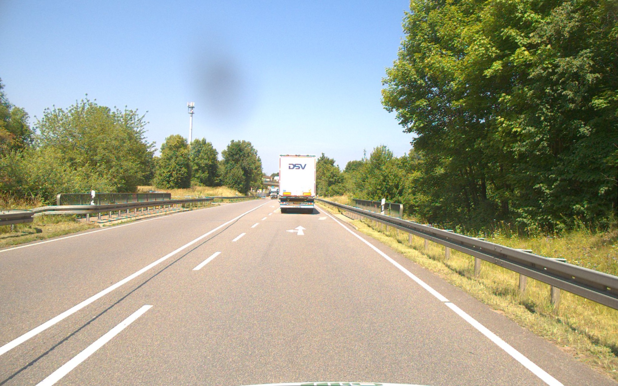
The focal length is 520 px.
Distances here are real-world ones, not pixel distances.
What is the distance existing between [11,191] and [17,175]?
158 centimetres

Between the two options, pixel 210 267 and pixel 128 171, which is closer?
pixel 210 267

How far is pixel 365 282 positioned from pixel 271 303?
2.23m

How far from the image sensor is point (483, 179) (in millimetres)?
21177

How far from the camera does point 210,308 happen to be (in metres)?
6.64

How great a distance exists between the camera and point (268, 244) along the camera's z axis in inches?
578

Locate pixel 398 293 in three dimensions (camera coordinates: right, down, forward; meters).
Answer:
(1.28, 1.49, 7.86)

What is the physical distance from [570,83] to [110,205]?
69.7 ft

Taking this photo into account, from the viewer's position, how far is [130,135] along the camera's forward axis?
43.4 m

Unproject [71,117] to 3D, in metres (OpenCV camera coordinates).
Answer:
(-20.31, -5.82, 43.61)

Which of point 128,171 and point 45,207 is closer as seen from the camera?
point 45,207

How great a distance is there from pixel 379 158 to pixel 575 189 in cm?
3237

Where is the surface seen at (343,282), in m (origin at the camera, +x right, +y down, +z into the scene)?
(0.49, 1.48, 8.68)

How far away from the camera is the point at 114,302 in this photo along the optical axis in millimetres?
6995

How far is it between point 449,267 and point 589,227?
6.01 meters

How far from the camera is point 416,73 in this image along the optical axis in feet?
77.8

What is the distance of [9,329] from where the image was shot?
5641 millimetres

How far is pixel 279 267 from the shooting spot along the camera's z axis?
10.5 metres

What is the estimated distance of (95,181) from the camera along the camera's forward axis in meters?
26.1

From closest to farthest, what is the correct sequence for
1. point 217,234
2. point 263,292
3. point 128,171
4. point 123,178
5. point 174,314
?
point 174,314 → point 263,292 → point 217,234 → point 123,178 → point 128,171

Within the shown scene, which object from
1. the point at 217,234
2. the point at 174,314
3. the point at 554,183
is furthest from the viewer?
the point at 217,234

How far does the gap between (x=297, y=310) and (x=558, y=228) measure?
10.7 meters

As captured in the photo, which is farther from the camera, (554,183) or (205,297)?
(554,183)
